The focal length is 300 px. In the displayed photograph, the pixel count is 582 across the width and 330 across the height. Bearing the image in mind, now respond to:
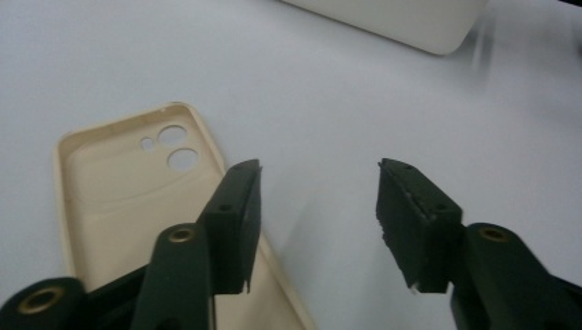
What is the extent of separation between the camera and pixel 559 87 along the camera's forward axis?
26.4 cm

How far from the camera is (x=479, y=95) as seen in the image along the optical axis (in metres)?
0.24

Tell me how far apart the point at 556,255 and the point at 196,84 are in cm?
25.0

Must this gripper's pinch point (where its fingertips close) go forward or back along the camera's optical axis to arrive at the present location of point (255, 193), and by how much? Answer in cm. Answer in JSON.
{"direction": "back", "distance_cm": 1.9}

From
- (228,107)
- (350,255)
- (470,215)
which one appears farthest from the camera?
(228,107)

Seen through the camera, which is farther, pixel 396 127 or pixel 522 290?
pixel 396 127

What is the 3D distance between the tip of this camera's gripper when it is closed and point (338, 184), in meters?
0.07

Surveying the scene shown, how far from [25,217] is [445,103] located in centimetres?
28.0

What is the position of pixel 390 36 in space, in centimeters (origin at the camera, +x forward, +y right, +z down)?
(27.5, 9.3, -11.9)

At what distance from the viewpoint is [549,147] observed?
216 mm

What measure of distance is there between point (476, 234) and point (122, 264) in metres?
0.14

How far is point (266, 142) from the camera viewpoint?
193 millimetres

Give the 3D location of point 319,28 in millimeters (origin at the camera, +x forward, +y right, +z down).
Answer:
(285, 28, -131)

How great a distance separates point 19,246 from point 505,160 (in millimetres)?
287

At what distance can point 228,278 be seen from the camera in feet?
0.24

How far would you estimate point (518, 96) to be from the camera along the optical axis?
0.819 feet

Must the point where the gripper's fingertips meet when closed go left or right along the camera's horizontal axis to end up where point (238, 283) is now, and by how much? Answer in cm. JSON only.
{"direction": "left", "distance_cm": 2.4}

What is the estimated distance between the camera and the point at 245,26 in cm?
27.5

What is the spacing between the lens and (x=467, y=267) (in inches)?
2.54

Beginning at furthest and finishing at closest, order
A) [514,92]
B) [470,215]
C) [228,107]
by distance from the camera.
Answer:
[514,92]
[228,107]
[470,215]

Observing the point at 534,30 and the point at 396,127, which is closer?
the point at 396,127

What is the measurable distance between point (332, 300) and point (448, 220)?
0.286 ft

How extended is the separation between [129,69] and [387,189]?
216 mm

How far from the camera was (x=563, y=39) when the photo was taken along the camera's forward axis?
319 mm

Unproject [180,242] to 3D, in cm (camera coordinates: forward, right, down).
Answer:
(6.7, -2.5, 1.8)

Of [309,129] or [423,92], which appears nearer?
[309,129]

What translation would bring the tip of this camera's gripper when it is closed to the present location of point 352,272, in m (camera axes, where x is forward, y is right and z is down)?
(0.035, 0.020, 0.047)
